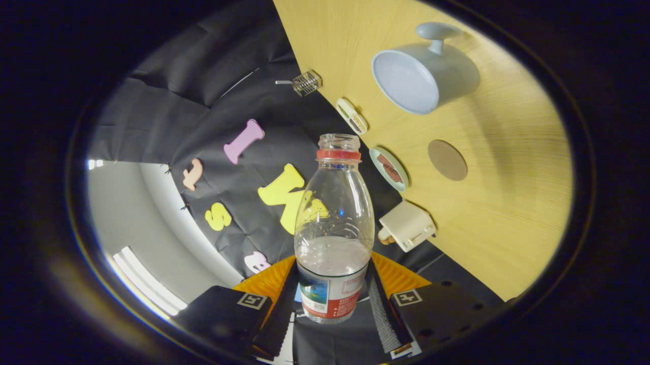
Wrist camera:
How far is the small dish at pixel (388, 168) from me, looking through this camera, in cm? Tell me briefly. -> About 56.0 cm from the camera.
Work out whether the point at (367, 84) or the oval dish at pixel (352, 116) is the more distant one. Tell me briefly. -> The more distant is the oval dish at pixel (352, 116).
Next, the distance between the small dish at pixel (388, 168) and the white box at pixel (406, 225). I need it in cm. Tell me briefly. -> My estimate is 23.7 cm.
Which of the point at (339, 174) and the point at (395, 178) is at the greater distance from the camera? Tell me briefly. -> That's the point at (395, 178).
